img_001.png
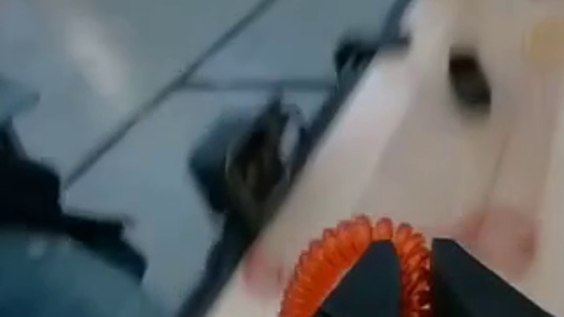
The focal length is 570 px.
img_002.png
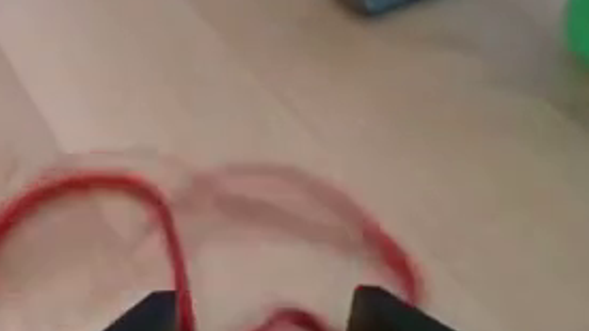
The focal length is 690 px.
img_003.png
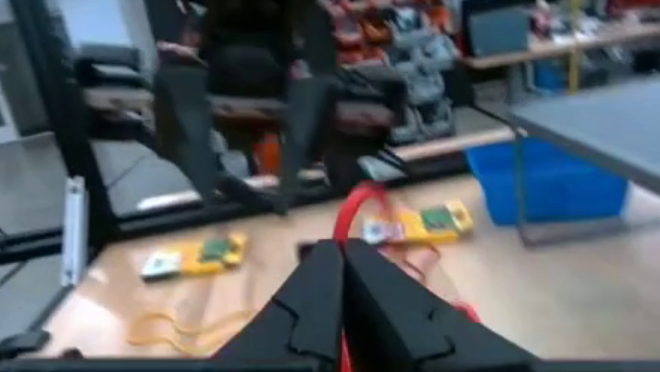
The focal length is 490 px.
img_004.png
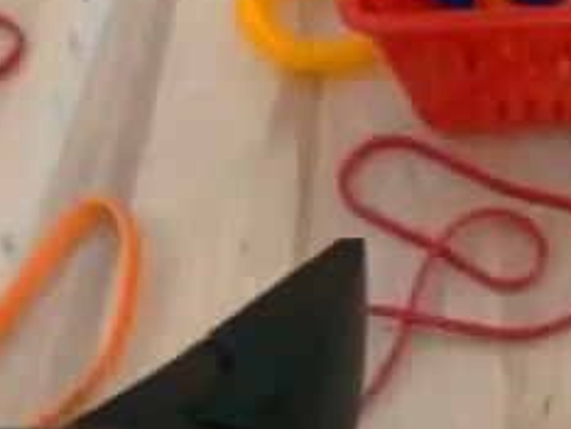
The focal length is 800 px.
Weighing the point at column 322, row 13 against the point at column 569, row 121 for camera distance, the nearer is the point at column 569, row 121.
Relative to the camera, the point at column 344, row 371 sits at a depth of 0.089 meters.
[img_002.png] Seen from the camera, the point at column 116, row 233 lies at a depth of 0.114 meters.
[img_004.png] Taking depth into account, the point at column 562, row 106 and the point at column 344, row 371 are 0.119 meters apart.
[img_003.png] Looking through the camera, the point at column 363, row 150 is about 0.308 meters away.
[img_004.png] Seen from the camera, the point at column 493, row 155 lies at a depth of 0.199 meters.
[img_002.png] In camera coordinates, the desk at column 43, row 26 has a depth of 0.150 meters.
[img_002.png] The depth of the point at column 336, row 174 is 0.127 meters.
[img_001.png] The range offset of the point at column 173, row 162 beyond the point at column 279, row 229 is 1.636 meters.
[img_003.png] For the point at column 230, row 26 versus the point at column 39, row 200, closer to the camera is the point at column 230, row 26.
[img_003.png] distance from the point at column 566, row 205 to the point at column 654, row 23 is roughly 2.217 meters
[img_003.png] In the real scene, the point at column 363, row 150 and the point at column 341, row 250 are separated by 0.212 meters, point to point.
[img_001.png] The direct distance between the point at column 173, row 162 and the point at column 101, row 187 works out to 0.254 meters.
